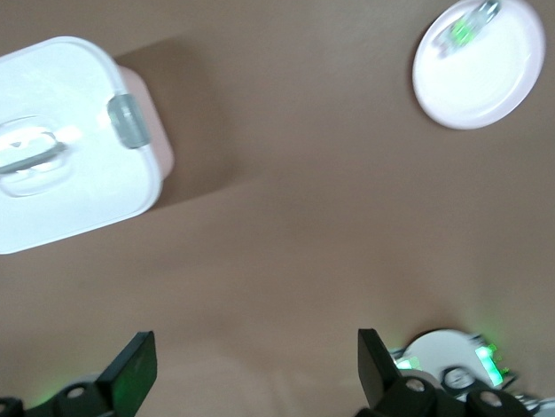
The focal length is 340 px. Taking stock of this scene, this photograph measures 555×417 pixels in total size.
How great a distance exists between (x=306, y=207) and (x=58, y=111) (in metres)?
0.398

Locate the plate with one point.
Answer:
(490,77)

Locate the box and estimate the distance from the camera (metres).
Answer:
(66, 148), 0.453 metres

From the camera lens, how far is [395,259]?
0.641 m

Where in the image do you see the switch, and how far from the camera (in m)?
[469,23], 0.487 m

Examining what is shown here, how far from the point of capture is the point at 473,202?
598 millimetres

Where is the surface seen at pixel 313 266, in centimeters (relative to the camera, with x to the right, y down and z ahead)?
(6.9, 11.1, 65.7)

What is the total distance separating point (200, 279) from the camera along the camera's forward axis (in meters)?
0.681

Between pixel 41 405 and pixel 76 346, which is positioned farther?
pixel 76 346

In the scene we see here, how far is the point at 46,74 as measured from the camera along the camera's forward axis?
0.422m

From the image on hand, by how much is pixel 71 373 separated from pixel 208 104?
69.6 cm

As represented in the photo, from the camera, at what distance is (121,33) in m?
0.545

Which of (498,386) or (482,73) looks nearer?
(482,73)

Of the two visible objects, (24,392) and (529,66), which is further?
(24,392)

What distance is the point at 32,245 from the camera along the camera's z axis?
0.501m

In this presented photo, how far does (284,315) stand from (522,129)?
53.9 centimetres

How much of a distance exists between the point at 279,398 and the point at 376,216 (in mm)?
476

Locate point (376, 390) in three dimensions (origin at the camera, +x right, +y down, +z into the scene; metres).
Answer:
(0.035, 0.064, 0.119)

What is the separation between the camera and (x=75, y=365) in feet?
2.539

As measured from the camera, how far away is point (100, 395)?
10.4cm
